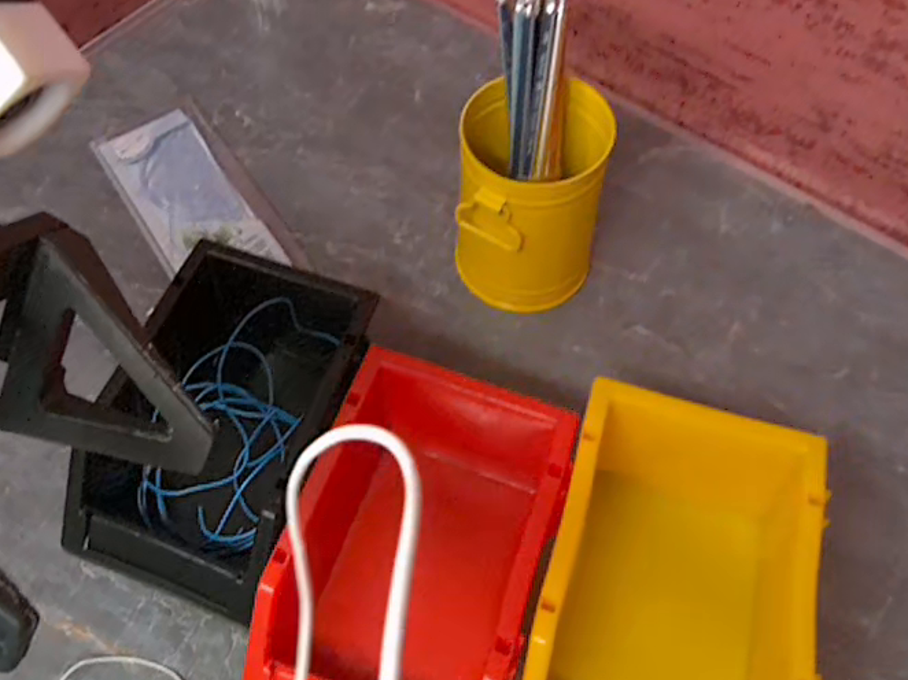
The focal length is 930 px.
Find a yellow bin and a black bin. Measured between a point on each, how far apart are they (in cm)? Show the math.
Yellow bin: at (527, 228), depth ≈ 55.7 cm
Black bin: at (225, 289), depth ≈ 57.7 cm
Difference in the image plane ≈ 18.8 cm
Depth difference = 57.7 - 55.7 = 2.0 cm
Straight-line distance = √(difference in the image plane² + depth difference²) = √(18.8² + 2.0²) = 18.9 cm
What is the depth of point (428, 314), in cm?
62.4
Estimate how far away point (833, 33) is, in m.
0.61
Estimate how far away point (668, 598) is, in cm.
50.6
